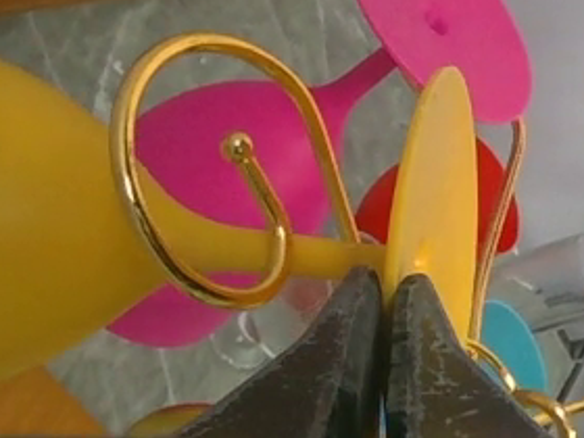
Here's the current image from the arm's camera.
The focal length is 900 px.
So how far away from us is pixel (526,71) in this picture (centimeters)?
The depth is 26.7 cm.
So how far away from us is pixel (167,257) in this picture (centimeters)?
The depth is 17.3 cm.
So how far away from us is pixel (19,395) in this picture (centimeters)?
The depth is 47.3 cm.
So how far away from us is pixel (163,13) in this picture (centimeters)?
The depth is 64.5 cm.
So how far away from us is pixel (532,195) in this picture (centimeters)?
The depth is 90.9 cm.
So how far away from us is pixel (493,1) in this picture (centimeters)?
The depth is 27.8 cm.
